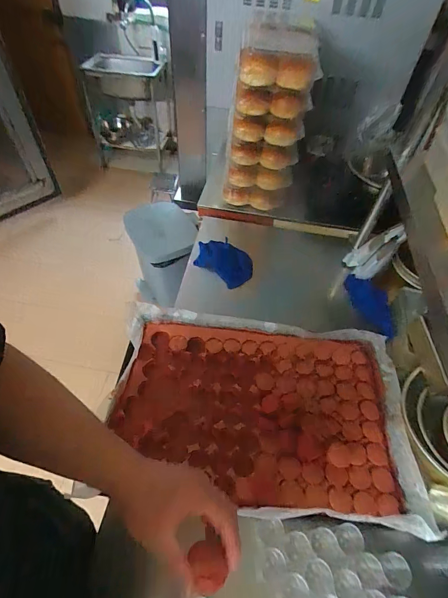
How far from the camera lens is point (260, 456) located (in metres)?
0.630

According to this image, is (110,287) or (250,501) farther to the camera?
(110,287)

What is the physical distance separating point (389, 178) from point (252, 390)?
694mm

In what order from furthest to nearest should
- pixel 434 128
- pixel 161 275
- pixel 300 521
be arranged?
pixel 161 275, pixel 434 128, pixel 300 521

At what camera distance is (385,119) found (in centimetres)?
123.6

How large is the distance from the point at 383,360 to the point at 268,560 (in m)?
0.471

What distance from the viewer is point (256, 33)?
0.914 m

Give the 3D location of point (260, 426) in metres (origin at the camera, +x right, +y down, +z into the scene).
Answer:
(0.077, 0.266, 0.665)

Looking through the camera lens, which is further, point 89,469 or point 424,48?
point 424,48

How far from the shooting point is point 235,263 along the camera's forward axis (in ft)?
3.122

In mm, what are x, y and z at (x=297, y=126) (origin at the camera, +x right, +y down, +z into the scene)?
(215, -505, 939)

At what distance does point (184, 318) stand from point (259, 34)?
837 mm

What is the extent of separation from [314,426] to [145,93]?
2.140 m

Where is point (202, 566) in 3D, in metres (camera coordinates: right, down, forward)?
(-0.021, 0.264, 0.316)

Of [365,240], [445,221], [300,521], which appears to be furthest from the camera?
[365,240]

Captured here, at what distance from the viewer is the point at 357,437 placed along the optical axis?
0.657 meters

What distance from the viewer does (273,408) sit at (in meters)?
0.685

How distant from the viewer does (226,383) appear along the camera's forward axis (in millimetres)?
721

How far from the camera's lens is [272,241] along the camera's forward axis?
1.134m

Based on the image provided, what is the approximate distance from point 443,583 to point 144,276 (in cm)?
165.0

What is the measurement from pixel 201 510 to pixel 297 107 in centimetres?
97.5

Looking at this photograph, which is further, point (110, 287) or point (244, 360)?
point (110, 287)

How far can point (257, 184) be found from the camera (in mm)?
1042
